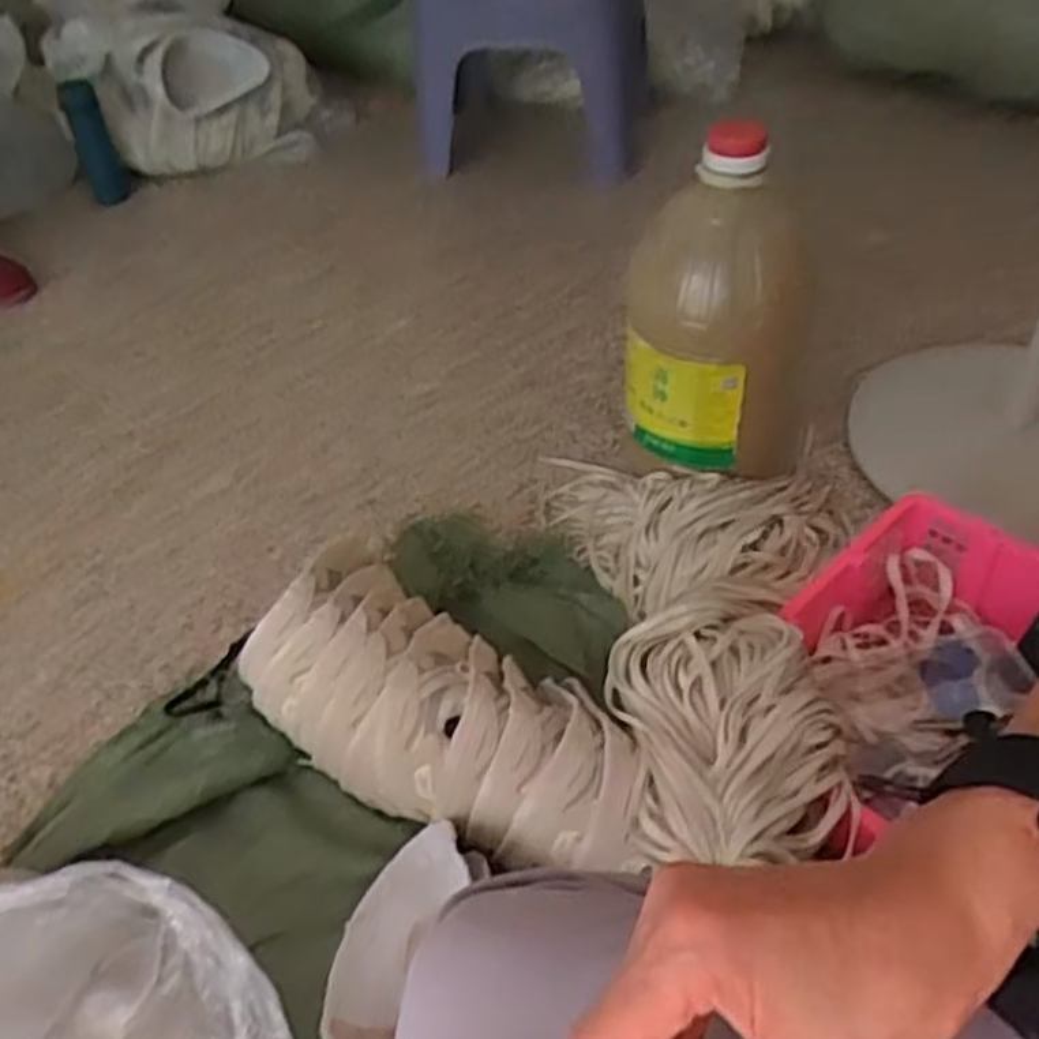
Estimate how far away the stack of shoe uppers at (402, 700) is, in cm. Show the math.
Endpoints: (262, 616), (644, 863)
True size ≈ 40.5 cm
Size in the image = √((644 - 262)² + (863 - 616)²) = 455 px
Focal length ≈ 960 px
Depth = focal length × true size / size in the image = 960 × 40.5 / 455 = 85.5 cm
